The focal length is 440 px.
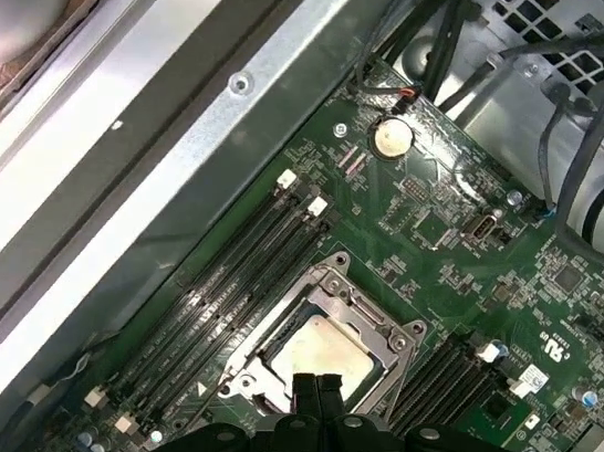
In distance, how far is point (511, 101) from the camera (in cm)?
25.3

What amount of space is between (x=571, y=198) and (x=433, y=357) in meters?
0.104

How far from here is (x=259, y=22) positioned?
3.39 inches

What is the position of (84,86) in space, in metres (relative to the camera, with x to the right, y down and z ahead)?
(-0.130, -0.083, 0.256)

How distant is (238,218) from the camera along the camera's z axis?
233 millimetres

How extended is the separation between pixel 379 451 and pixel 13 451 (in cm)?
22.7

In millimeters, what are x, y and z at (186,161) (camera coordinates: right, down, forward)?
(-23, -13, 87)

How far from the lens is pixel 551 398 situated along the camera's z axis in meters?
0.241

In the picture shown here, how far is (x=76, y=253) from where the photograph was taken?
86 mm

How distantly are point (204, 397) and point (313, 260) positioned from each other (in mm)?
95

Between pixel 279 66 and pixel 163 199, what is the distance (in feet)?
0.115

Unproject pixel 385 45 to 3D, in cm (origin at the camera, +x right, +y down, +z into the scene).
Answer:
(4.7, -10.2, 24.9)

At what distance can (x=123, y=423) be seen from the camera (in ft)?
0.706

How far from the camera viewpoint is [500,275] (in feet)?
0.787

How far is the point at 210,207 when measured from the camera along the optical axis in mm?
193

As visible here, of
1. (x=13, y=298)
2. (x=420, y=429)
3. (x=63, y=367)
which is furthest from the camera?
(x=63, y=367)

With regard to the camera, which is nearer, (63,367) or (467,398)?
(63,367)

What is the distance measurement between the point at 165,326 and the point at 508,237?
0.188 metres

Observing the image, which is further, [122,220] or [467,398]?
[467,398]

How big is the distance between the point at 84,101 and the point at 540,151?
0.803 feet

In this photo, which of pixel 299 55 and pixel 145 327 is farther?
pixel 145 327

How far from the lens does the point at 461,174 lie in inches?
9.39

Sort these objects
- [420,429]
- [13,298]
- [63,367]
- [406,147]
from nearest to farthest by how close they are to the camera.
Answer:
1. [13,298]
2. [420,429]
3. [63,367]
4. [406,147]
